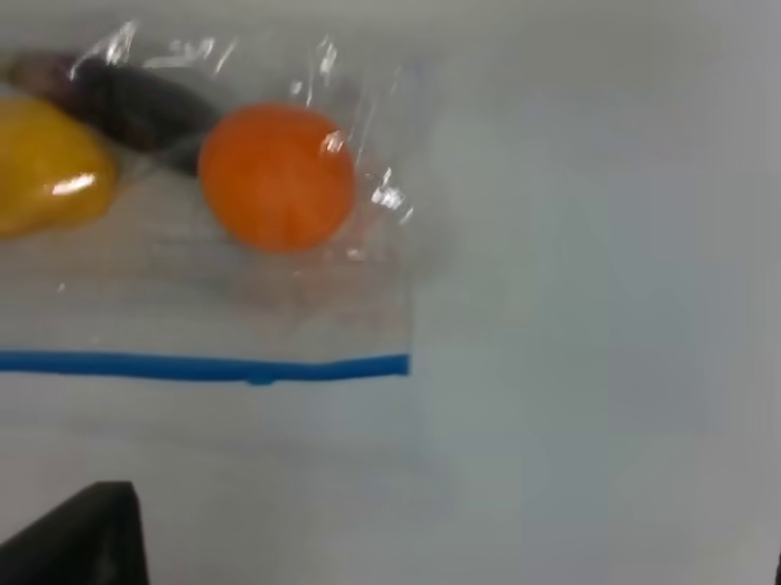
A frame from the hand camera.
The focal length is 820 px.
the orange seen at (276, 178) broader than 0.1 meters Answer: no
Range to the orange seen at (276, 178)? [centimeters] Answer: It's about 40.7 centimeters away.
